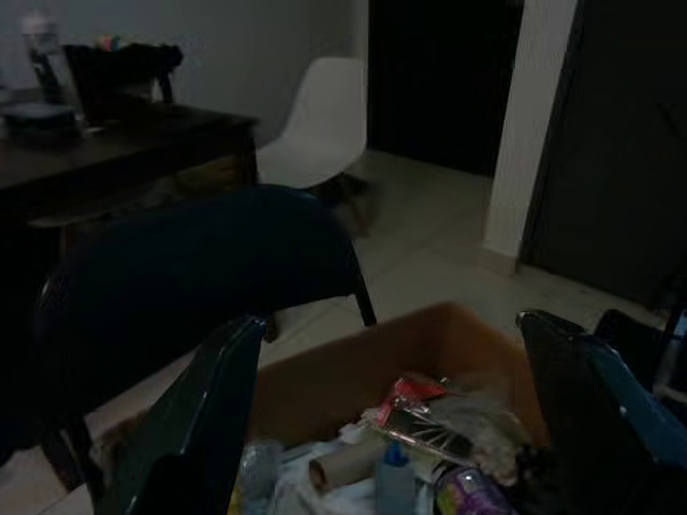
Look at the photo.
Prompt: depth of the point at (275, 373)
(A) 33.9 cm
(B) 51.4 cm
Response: B

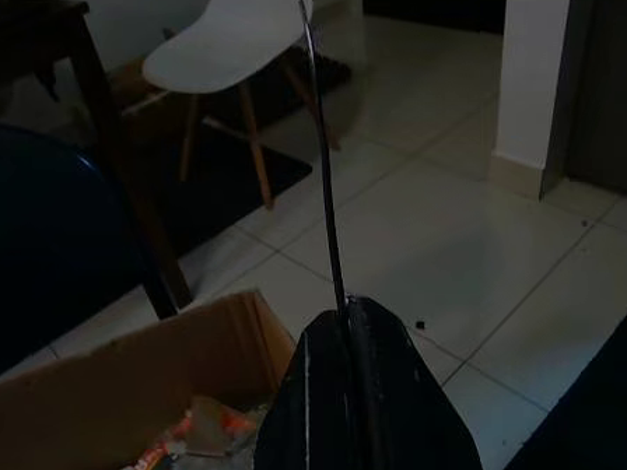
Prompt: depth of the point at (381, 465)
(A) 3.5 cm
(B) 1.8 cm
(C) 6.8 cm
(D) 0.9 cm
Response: C

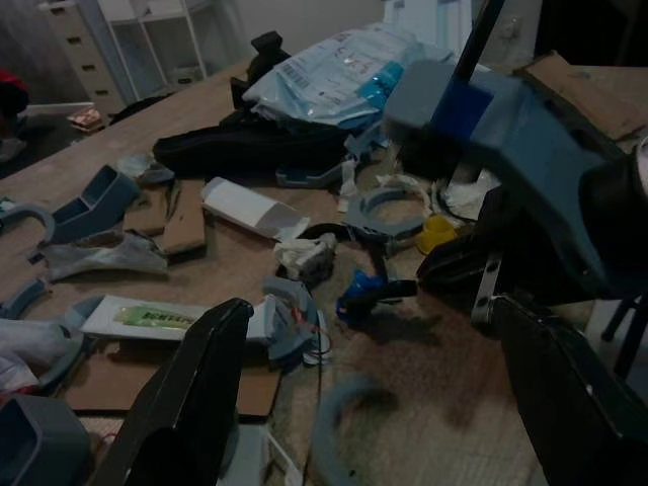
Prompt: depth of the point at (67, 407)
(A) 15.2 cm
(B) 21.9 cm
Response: B

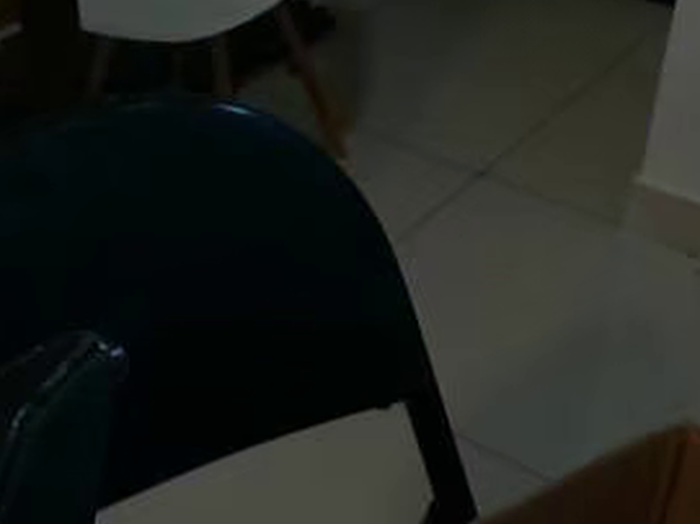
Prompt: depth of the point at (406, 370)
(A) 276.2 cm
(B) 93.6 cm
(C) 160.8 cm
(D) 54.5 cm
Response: D

